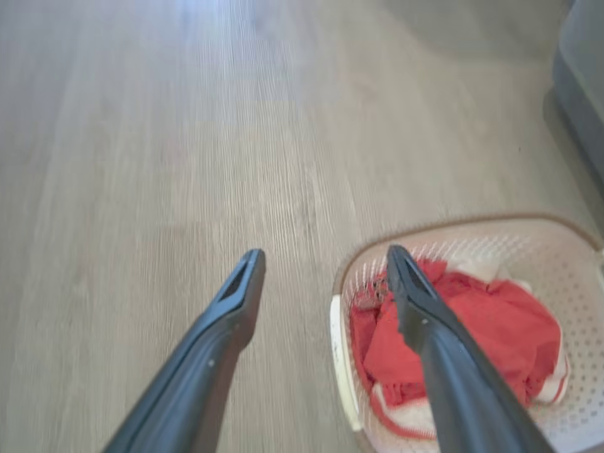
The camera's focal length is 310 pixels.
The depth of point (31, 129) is 68.7 cm.
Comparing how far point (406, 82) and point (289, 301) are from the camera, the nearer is point (289, 301).
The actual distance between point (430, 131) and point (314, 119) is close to 22.2 cm.
